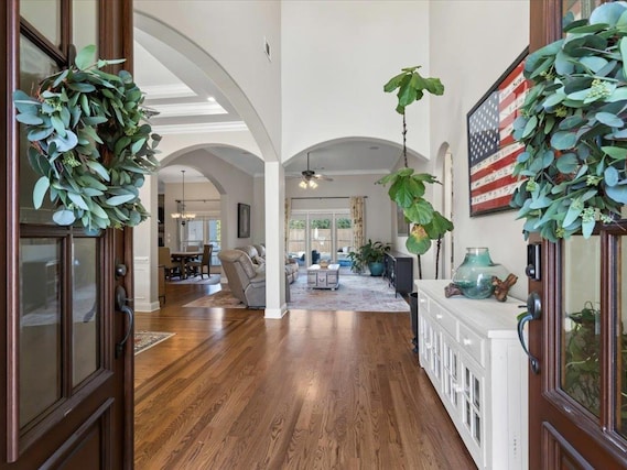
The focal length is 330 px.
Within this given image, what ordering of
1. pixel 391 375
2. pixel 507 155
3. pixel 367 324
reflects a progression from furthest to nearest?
pixel 367 324
pixel 391 375
pixel 507 155

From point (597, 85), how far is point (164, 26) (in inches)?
95.8

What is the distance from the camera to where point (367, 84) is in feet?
16.1

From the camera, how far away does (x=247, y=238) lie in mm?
9836

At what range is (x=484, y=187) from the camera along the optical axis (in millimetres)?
2680

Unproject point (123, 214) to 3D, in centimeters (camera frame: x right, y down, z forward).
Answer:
(-57, -6, 100)

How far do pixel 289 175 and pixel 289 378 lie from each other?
25.7ft

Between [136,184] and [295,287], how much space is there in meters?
6.86

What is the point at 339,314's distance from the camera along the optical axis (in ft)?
17.0

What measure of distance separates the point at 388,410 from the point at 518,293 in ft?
4.02

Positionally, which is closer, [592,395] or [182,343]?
[592,395]

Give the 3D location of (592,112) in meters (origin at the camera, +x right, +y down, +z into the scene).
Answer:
(0.55, -0.24, 0.65)

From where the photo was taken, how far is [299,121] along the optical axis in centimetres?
511

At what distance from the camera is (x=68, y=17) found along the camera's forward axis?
942 mm

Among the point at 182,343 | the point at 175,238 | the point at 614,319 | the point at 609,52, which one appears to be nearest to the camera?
the point at 609,52

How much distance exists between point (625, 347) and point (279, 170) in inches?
188

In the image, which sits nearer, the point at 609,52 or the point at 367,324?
the point at 609,52

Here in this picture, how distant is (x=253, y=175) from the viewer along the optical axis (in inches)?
415

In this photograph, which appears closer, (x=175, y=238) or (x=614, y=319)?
(x=614, y=319)

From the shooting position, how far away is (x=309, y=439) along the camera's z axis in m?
2.04

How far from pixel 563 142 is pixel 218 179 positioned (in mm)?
8297

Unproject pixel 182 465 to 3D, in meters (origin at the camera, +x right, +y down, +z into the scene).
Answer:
(-0.73, 1.28, 1.84)

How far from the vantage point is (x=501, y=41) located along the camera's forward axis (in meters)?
2.42
